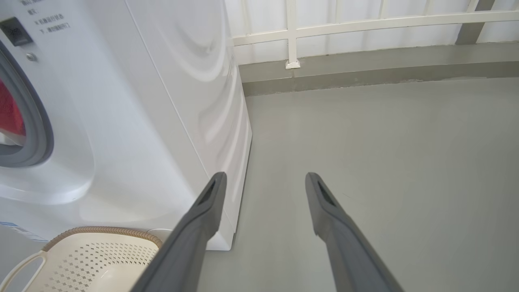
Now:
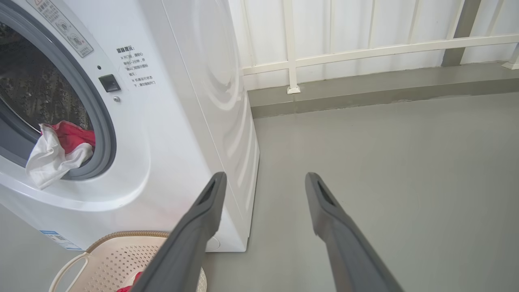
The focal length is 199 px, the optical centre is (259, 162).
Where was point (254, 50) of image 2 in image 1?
[249, 16]
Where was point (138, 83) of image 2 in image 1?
[45, 28]
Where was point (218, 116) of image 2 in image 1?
[191, 87]
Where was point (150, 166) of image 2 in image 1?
[95, 153]
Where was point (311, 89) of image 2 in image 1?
[312, 65]
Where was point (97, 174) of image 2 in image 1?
[39, 161]
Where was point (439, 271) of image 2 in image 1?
[450, 278]
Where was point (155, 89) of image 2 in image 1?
[72, 37]
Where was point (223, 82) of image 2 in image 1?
[200, 42]
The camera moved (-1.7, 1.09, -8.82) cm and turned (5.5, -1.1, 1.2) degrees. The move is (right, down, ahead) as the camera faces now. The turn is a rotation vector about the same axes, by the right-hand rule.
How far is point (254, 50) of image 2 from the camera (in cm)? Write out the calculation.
Match in image 1: (249, 16)
Lens distortion: small
Without the rotation = (249, 16) rotated by (-5.5, 1.1, -1.2) degrees = (251, 44)
Parallax in y = 44 − 50 = -6 px, too small to triangulate
Depth ≈ 113.7 cm
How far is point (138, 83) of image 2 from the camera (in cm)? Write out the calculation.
Match in image 1: (45, 28)
Lens distortion: too large to triangulate
Depth ≈ 25.0 cm
